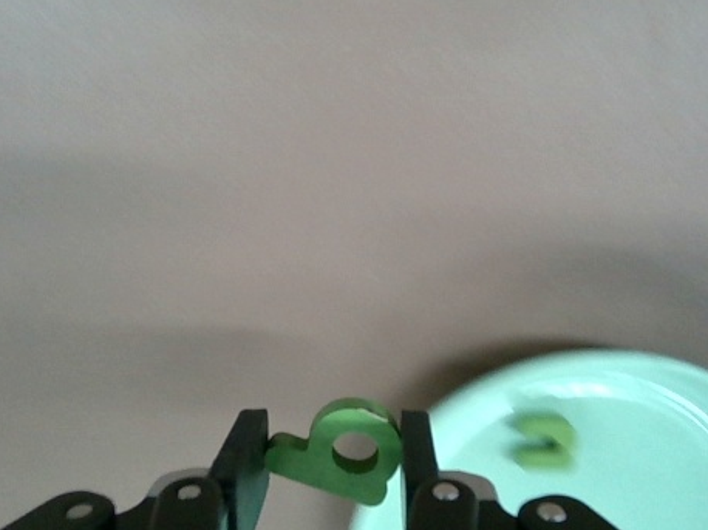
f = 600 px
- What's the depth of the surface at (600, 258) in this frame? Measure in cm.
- 24.3 cm
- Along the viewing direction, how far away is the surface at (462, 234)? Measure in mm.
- 242 mm
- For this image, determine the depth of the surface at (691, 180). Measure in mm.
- 235 mm
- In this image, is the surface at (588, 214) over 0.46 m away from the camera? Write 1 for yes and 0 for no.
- 0
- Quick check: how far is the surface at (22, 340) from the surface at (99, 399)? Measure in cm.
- 4.1 cm
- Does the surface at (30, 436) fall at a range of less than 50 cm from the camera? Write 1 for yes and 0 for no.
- 1
